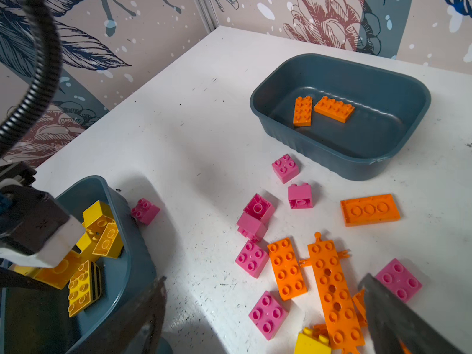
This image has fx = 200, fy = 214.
Q1. Which direction, left or right, is a sideways-moving arm going if it passes over the orange brick near (371, 209) before the pink brick near (253, 258)?
A1. left

Q2. Measuring each object's horizontal distance from the right edge of the image, which is farther, the pink lego near (269, 314) or the orange brick near (371, 209)?
A2. the pink lego

